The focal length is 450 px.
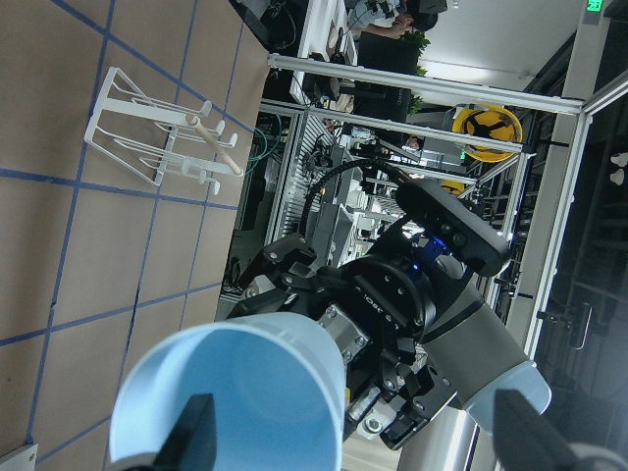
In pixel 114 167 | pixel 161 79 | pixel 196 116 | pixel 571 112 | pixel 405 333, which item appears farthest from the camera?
pixel 571 112

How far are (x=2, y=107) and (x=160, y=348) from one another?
0.574m

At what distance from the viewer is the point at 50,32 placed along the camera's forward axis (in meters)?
0.609

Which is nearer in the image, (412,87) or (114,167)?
(114,167)

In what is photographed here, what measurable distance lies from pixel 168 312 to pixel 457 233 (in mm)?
969

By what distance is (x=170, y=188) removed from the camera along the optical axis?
100.2 centimetres

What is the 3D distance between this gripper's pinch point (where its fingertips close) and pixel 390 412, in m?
0.081

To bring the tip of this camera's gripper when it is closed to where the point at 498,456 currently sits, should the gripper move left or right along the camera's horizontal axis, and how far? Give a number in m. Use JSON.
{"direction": "right", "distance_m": 0.044}

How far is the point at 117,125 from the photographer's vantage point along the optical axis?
785 millimetres

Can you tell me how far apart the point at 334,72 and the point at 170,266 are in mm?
777

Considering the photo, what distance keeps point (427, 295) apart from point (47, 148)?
0.597 m

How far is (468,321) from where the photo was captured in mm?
394

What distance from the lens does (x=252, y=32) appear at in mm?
1236

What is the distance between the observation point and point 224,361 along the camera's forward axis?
0.201 meters

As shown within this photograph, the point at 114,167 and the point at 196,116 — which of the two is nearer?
the point at 196,116

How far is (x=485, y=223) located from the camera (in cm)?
30.5

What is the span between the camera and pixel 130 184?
862mm

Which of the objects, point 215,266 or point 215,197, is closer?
point 215,197

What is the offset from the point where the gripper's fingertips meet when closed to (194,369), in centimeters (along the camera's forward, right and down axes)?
(2.4, -6.2, -0.4)

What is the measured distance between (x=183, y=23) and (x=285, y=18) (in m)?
0.601

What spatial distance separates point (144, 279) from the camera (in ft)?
3.231

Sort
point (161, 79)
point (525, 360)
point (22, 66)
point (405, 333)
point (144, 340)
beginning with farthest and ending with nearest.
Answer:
point (144, 340), point (161, 79), point (22, 66), point (525, 360), point (405, 333)

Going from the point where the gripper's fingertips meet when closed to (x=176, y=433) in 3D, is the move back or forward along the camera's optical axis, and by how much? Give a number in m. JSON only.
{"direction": "back", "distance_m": 0.041}

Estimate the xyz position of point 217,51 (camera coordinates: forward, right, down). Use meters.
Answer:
(1.069, -0.233, -0.437)

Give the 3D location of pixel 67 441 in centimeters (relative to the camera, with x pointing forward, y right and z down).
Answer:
(84.7, -46.6, 38.1)

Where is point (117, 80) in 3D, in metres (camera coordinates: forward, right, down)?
(0.755, -0.331, -0.260)

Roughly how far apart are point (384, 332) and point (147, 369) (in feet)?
0.492
